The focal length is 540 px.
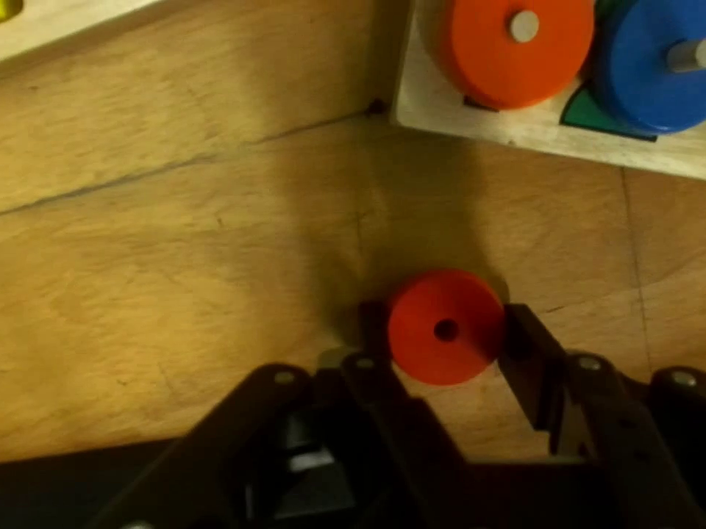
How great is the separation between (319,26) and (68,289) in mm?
107

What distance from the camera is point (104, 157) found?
154 mm

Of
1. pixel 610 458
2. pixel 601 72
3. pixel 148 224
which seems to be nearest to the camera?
pixel 610 458

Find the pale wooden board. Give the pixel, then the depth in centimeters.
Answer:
(434, 100), 14.5 centimeters

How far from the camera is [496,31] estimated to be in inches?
5.18

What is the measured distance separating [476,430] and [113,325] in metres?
0.12

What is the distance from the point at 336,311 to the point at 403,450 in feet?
0.27

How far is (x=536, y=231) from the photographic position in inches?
6.60

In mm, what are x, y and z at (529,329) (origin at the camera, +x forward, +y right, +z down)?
(147, 48, 18)

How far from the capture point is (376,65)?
0.504ft

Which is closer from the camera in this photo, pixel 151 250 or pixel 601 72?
pixel 601 72

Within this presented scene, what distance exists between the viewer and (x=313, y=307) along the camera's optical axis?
0.17 meters

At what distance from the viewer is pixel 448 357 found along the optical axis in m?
0.16

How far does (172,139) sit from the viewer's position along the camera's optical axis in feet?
0.51

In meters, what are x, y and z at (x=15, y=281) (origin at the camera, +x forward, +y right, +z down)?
(0.161, -0.101, 0.005)

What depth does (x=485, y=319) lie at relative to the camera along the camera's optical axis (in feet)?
0.52

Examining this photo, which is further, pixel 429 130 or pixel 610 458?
pixel 429 130
